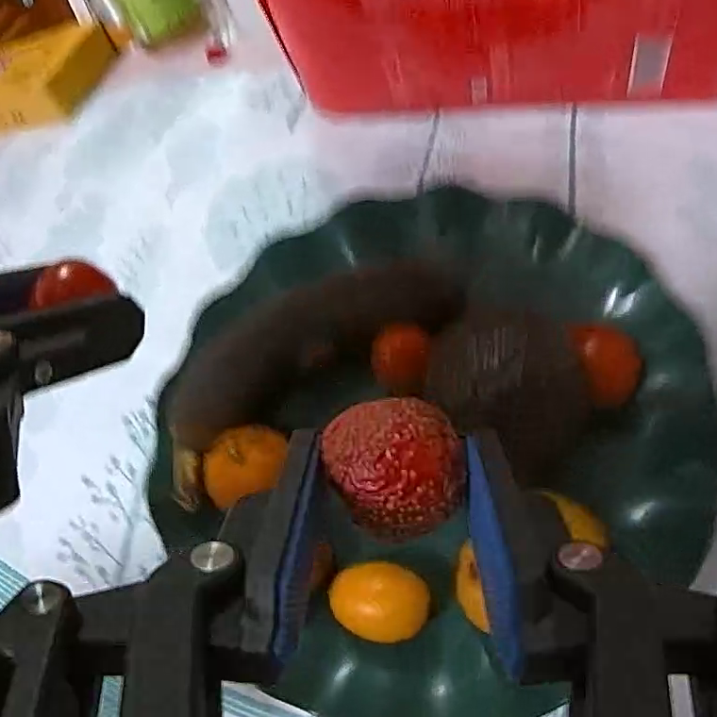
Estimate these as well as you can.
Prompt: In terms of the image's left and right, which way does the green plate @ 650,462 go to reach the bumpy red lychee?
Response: Left

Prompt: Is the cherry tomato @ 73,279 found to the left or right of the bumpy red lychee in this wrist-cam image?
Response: Left

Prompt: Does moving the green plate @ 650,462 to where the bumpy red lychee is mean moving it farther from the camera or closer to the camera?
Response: Closer

